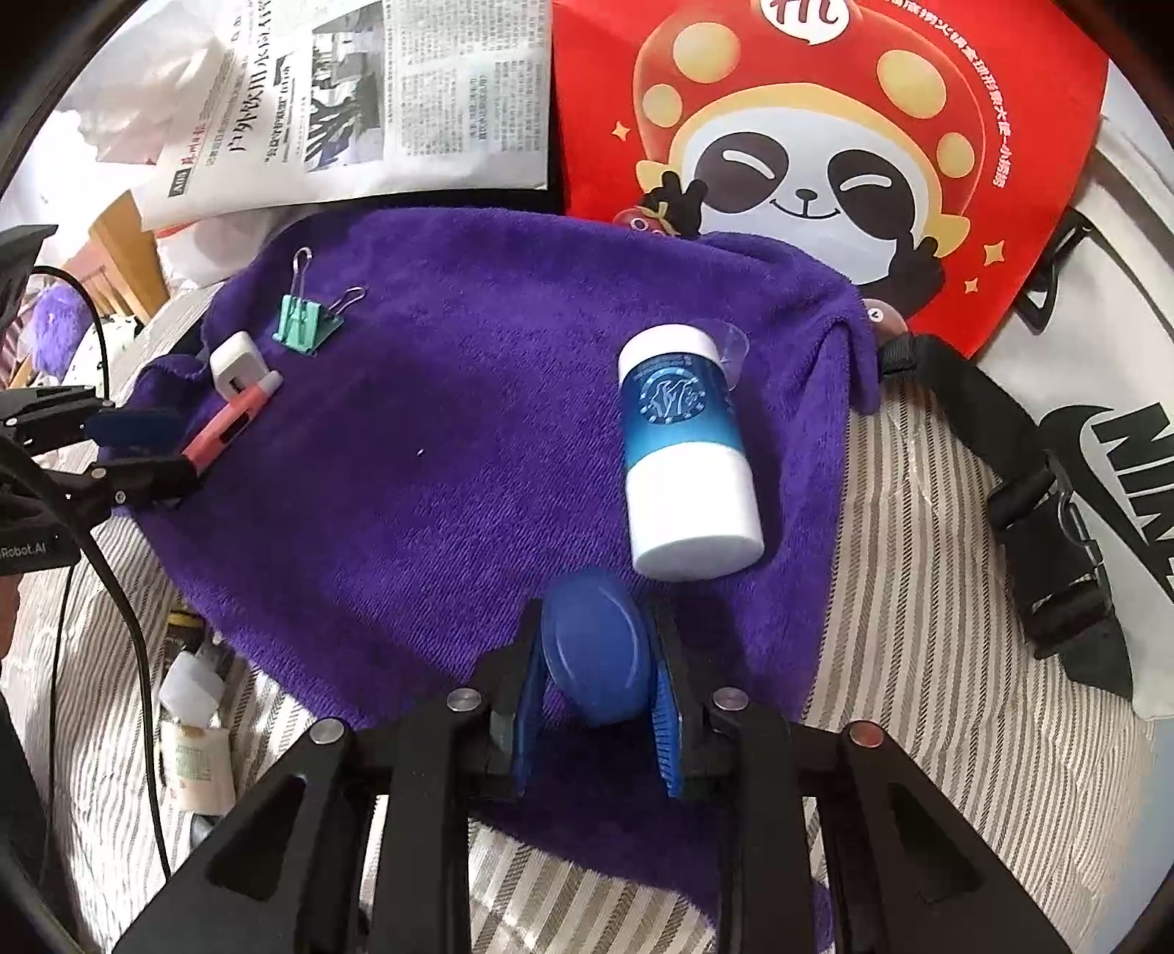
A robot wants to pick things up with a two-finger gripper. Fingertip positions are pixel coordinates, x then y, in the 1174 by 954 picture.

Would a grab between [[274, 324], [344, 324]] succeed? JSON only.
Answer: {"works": true}

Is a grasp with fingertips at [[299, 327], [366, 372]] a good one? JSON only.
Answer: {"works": false, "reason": "finger_hits_object"}

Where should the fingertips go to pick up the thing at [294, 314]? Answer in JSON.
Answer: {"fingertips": [[274, 321], [343, 329]]}

